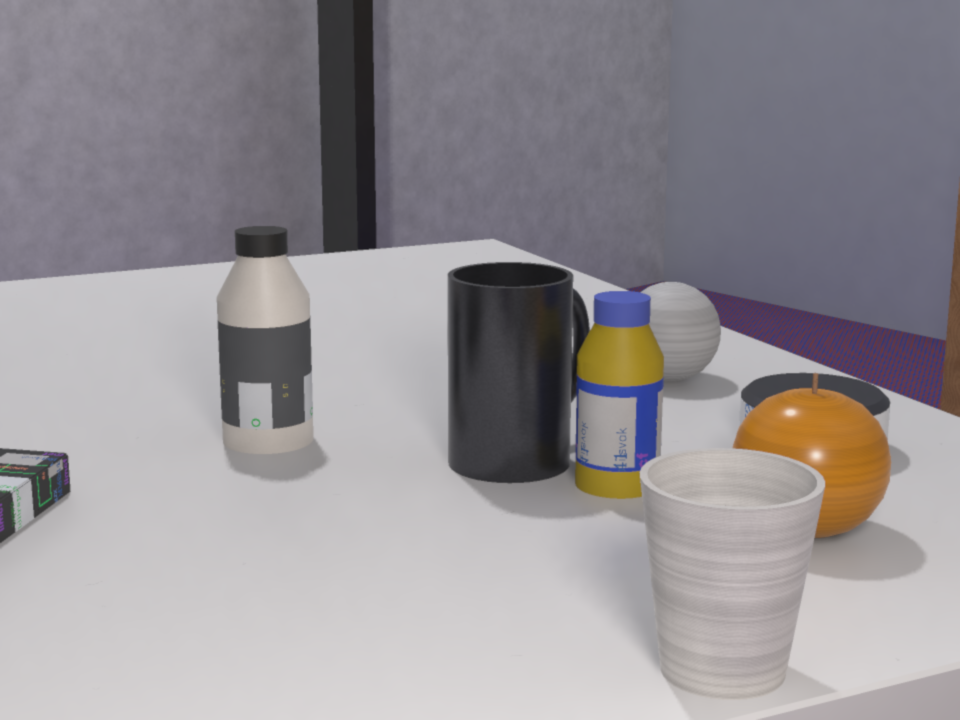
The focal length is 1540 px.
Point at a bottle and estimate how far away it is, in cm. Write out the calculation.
Location: (264, 347)
Endpoints: (261, 226), (267, 453)
Size in the image = √((267 − 261)² + (453 − 226)²) = 227 px
Physical size ≈ 13.0 cm
Depth = focal length × physical size ÷ size in the image = 1540 × 13.0 ÷ 227 = 88.2 cm
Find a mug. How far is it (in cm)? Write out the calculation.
Location: (512, 369)
Endpoints: (518, 262), (519, 482)
Size in the image = √((519 − 518)² + (482 − 262)²) = 220 px
Physical size ≈ 12.8 cm
Depth = focal length × physical size ÷ size in the image = 1540 × 12.8 ÷ 220 = 89.6 cm
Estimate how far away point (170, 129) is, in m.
3.735
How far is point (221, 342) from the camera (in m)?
0.885
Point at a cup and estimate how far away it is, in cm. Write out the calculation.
Location: (728, 565)
Endpoints: (732, 449), (732, 699)
Size in the image = 699 − 449 = 250 px
Physical size ≈ 10.2 cm
Depth = focal length × physical size ÷ size in the image = 1540 × 10.2 ÷ 250 = 62.8 cm
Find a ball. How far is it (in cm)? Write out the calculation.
Location: (683, 328)
Endpoints: (673, 282), (698, 372)
Size in the image = √((698 − 673)² + (372 − 282)²) = 93 px
Physical size ≈ 6.1 cm
Depth = focal length × physical size ÷ size in the image = 1540 × 6.1 ÷ 93 = 101.0 cm
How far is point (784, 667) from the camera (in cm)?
60.9
